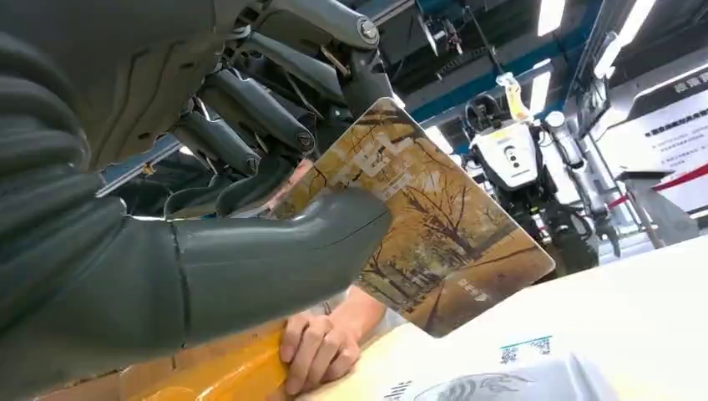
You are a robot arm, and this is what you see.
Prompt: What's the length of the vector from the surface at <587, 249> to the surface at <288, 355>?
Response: 1453 millimeters

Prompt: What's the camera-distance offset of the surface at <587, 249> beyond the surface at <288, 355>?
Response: 1103 millimeters

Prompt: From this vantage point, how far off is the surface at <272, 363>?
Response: 290 millimeters

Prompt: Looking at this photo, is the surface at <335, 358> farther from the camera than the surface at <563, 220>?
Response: no

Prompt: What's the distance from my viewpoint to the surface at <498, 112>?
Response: 1502 millimeters

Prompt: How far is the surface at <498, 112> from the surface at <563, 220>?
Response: 511 millimeters

